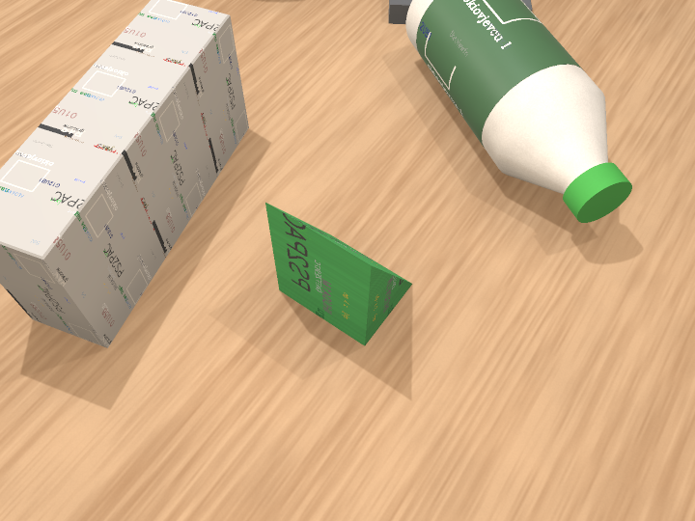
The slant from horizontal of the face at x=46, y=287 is 90°.
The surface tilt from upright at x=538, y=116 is 44°.
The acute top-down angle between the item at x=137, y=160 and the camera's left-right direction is 69°.
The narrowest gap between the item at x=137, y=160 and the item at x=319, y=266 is 6.3 centimeters.
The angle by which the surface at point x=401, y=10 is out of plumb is 1°.
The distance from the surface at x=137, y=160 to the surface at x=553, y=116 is 19.7 centimeters.
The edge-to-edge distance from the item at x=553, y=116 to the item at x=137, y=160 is 11.0 centimeters.
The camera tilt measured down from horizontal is 57°.
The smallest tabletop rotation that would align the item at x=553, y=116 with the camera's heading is 23°.
